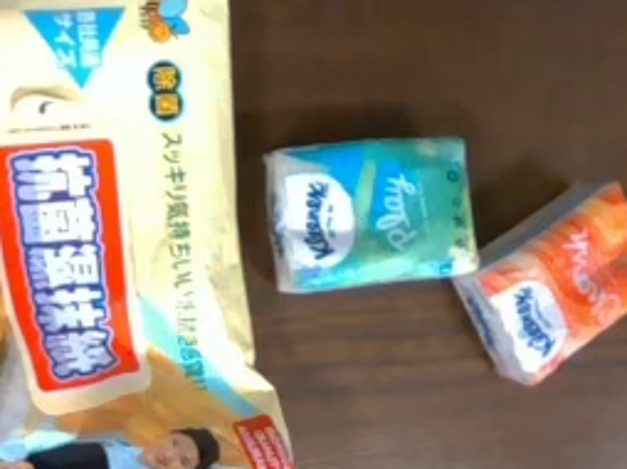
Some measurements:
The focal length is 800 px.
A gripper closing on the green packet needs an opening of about 5.3 cm.
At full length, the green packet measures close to 7.5 cm.
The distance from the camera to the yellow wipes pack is 26.5 cm.
